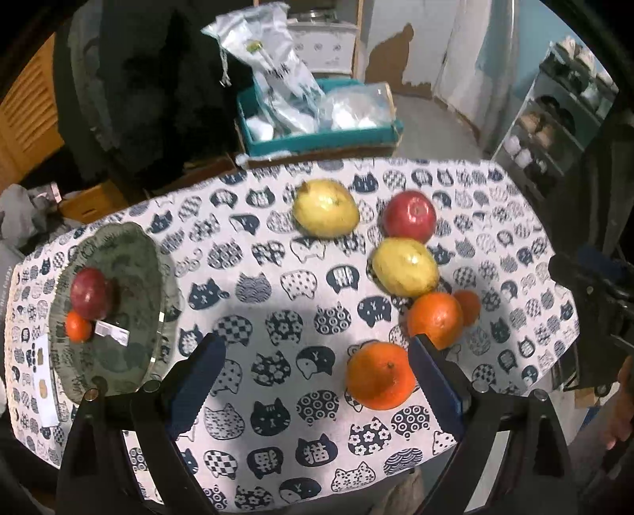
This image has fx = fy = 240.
Does the width of the yellow fruit at (324, 208) exceed 0.2 metres?
No.

How far off is the orange at (379, 376) from whoever took this picture, in metres? Roughly is fine.
0.18 metres.

How far is the yellow fruit at (324, 208) from me, looking through this camera, in metres? Roughly is fine.
0.25 metres.

What's the range from the camera to the dark red apple at (410, 213), in metres? Roughly is fine.
0.27 metres.

